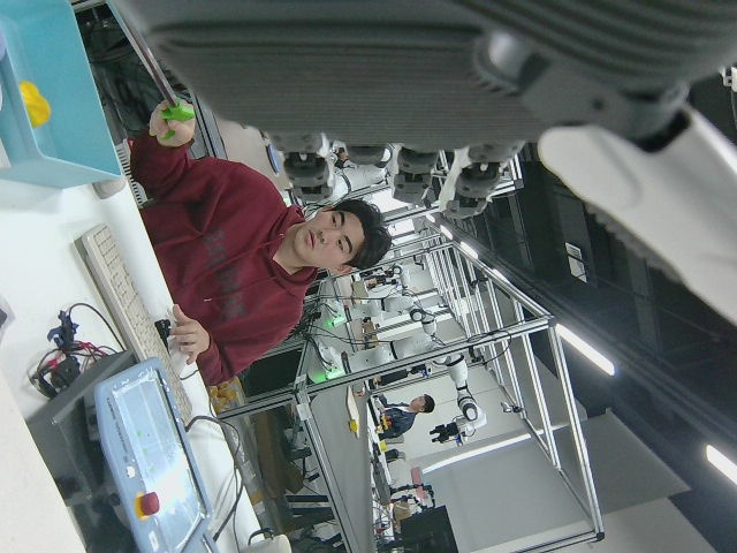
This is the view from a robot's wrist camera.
The spot at (x=217, y=433) sits 1280 mm from the camera.
The spot at (x=68, y=483) is farther from the camera than the spot at (x=275, y=44) by 596 mm.
The spot at (x=625, y=168) lies at roughly 94 mm from the camera.
Measured point to point, the spot at (x=394, y=62) and the spot at (x=90, y=406) are 764 mm apart.
A straight line from the spot at (x=217, y=433) to the spot at (x=275, y=44) would be 1318 mm long.
Between the spot at (x=90, y=406) and the spot at (x=616, y=105), the greater distance from the camera belongs to the spot at (x=90, y=406).
From the lens, the spot at (x=394, y=62) is about 82 mm away.
